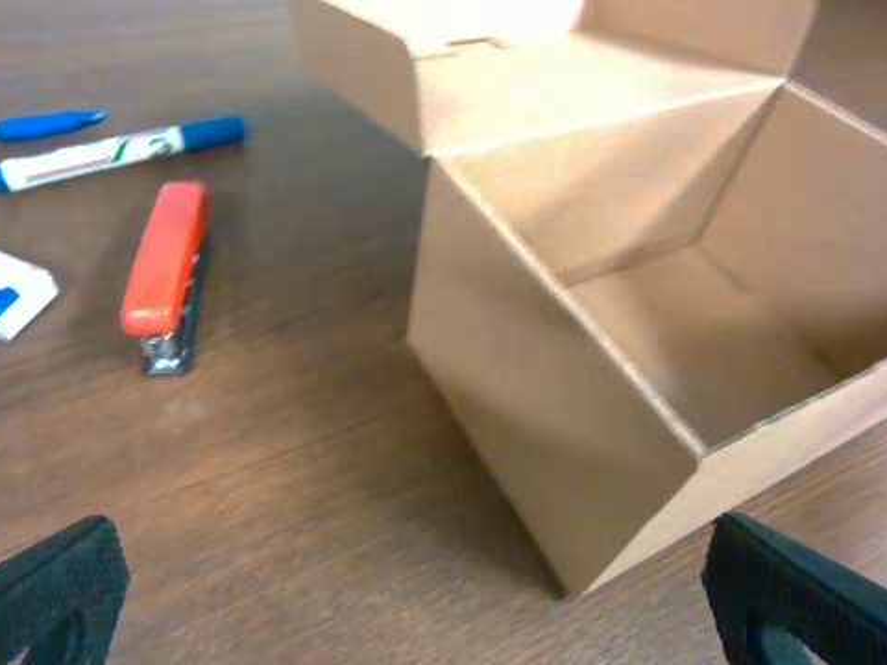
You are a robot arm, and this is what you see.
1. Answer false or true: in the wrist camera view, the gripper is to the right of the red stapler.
true
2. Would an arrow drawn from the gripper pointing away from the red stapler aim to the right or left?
right
